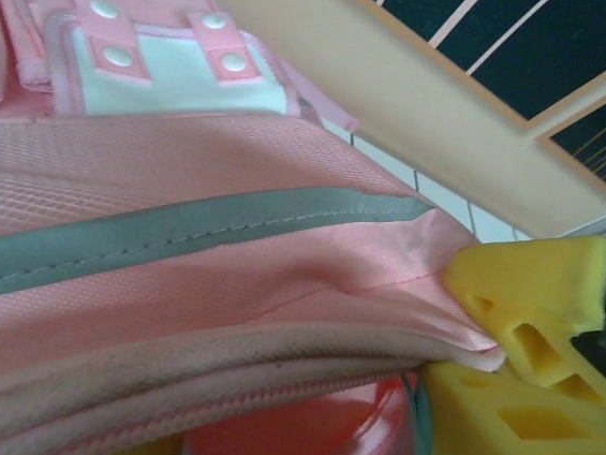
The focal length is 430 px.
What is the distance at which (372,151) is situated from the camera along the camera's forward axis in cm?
47.7

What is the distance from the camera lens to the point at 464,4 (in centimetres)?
38.9

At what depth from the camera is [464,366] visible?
0.086 meters

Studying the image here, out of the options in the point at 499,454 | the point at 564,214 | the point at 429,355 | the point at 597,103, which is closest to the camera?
the point at 499,454

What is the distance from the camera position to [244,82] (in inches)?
8.09

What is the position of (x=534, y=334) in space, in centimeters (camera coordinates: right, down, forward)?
(5.7, 2.6, 10.5)

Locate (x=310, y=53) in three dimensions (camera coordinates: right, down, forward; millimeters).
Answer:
(7, -175, 423)

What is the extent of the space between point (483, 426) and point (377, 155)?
43.4 cm

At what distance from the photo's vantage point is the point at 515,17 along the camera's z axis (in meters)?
0.398

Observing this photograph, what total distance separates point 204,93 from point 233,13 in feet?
0.795

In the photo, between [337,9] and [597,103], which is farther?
[597,103]

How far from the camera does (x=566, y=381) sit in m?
0.097

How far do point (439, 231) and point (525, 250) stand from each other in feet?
0.080

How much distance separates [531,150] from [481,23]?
19.9 centimetres

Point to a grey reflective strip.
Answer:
(167, 233)

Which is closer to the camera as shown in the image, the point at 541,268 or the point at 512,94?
the point at 541,268

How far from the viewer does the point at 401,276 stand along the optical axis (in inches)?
4.46

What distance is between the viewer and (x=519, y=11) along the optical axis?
39.2cm
